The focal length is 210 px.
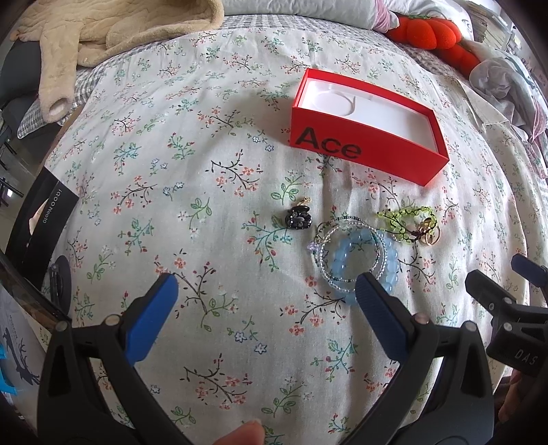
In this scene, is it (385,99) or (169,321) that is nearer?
(169,321)

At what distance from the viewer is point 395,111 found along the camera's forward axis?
0.201m

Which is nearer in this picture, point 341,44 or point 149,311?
point 149,311

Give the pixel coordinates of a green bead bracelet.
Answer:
[404, 223]

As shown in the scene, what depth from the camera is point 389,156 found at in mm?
187

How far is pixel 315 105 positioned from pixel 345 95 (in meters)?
0.047

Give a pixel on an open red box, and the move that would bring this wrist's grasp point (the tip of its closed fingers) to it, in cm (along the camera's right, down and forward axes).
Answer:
(368, 148), offset (10.7, -10.4, 6.0)

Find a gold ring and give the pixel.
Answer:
(429, 236)

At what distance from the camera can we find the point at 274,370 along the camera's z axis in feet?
0.435

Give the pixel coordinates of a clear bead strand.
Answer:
(322, 249)

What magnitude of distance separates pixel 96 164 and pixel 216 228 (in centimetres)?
21.4

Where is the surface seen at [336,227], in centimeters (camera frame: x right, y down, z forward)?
(6.5, 1.1, 18.3)

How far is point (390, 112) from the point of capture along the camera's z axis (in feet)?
0.656

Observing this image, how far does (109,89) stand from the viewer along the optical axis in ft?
1.137

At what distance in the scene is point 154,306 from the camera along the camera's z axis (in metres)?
0.077

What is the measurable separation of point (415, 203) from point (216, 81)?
0.347 m

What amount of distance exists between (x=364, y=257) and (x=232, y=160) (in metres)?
0.164

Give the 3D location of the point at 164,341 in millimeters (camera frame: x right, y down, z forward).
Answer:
(-85, 106, 139)

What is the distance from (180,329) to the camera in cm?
14.6

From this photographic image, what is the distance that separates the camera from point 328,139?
0.200 metres

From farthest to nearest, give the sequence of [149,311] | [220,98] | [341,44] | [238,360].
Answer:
[341,44]
[220,98]
[238,360]
[149,311]

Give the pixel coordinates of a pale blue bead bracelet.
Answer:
(388, 267)

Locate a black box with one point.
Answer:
(41,223)
